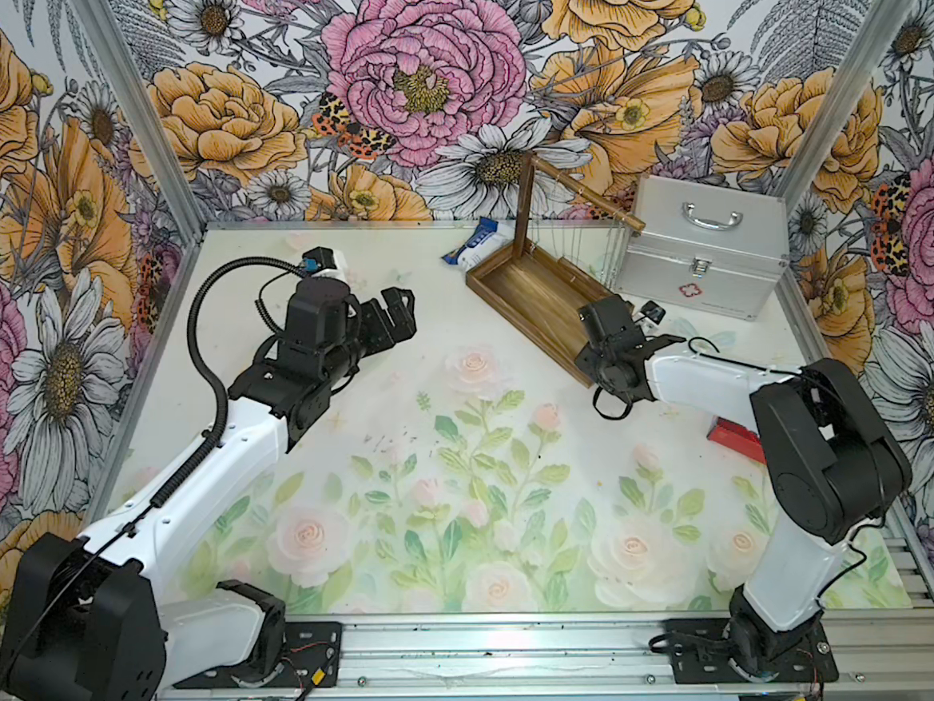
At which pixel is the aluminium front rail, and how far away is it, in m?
(414, 655), 0.769 m
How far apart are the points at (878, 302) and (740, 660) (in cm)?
59.8
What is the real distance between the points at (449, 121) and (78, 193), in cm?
59.9
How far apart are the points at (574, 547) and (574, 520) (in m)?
0.038
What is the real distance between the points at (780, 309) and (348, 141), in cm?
85.0
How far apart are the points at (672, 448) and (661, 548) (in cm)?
15.7
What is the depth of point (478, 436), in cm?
95.2
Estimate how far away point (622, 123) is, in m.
1.097
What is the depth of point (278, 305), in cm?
111.3
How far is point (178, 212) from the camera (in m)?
1.217
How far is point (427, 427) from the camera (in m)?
0.958
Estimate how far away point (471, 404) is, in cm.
98.2
